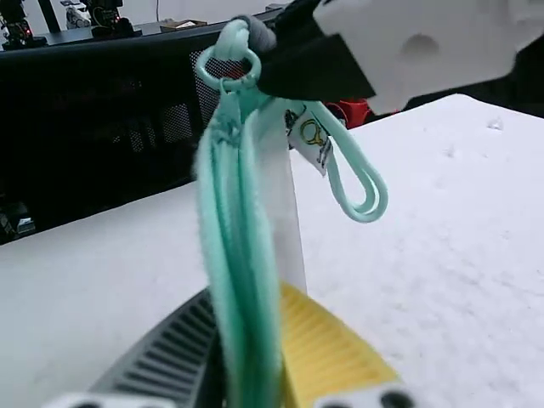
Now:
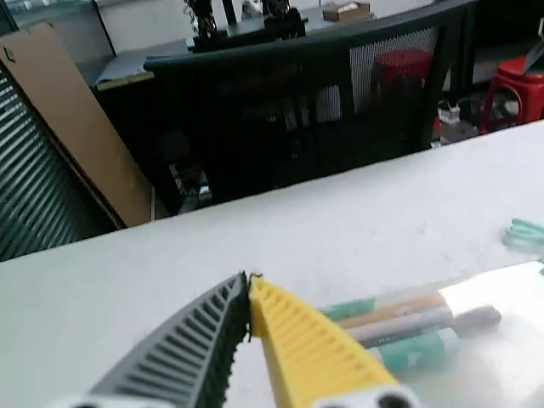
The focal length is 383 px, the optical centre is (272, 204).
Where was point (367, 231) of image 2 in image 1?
hidden
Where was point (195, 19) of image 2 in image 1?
[4, 24]
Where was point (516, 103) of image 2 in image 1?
[341, 118]
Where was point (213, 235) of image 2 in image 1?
[27, 268]
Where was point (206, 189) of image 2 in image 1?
[28, 220]
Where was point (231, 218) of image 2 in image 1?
[51, 244]
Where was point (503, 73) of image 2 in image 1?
hidden
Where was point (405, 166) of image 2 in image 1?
hidden
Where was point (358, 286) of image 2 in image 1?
hidden
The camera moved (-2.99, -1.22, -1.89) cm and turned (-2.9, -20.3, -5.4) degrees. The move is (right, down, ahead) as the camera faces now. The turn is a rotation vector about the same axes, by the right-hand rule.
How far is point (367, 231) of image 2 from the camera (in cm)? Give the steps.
In image 1: hidden, so can't triangulate
Depth: about 43.3 cm
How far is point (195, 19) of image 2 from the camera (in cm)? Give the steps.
In image 1: (4, 24)
Lens distortion: small
Without the rotation = (4, 24) rotated by (2.9, 20.3, 5.4) degrees = (183, 13)
Shift in x = 183 - 195 = -12 px
Pixels from centre = 183 - 272 = -89 px
Depth = (focal length * move right - pixels from centre * move ahead) / shift = (383 * (-2.99) - (-89) * (-1.89)) / (-12) = (-1145.17 - 168.21) / (-12) = -1313.38 / (-12) = 109.4 cm
